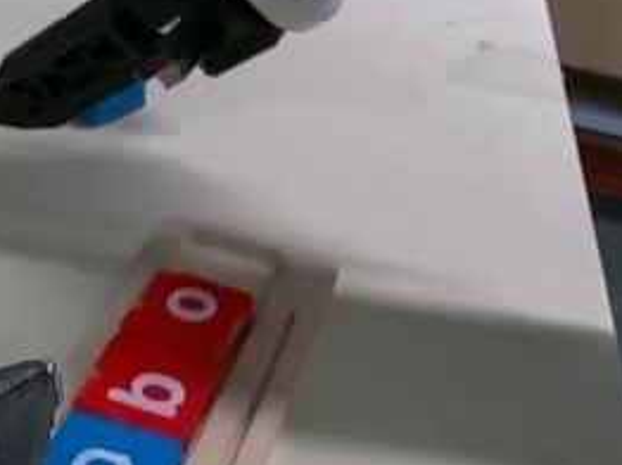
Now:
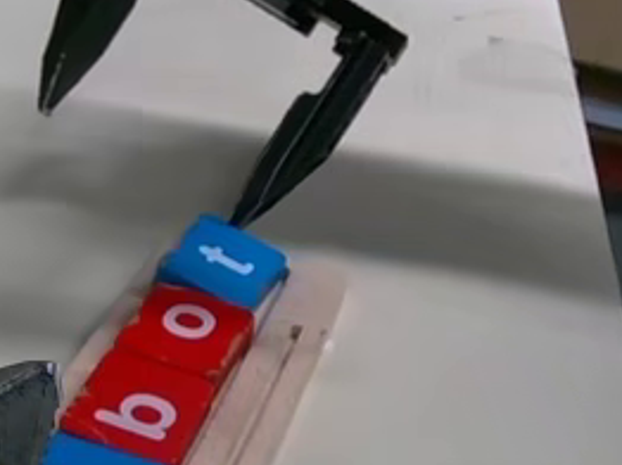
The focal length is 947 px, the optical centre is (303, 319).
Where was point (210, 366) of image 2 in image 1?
[214, 347]
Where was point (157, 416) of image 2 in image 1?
[168, 394]
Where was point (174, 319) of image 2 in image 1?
[178, 302]
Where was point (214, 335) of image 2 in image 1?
[217, 318]
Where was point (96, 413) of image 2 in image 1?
[108, 392]
